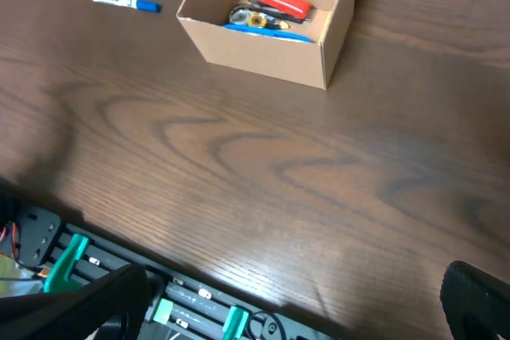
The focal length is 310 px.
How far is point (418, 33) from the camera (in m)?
0.438
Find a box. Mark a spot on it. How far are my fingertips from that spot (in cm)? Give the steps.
Where the fingertips would meet: at (291, 286), depth ≈ 9.5 cm
Box: at (296, 61), depth ≈ 38.9 cm
Forward = object depth − fingertip depth = 38.9 − 9.5 = 29.4 cm
Right of the fingertips ≈ 0.5 cm
Down from the fingertips ≈ -17.2 cm
Total distance = √(forward² + right² + down²) = √(29.4² + 0.5² + (-17.2)²) = 34.1 cm
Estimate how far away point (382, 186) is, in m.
0.386
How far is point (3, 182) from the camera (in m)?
0.469
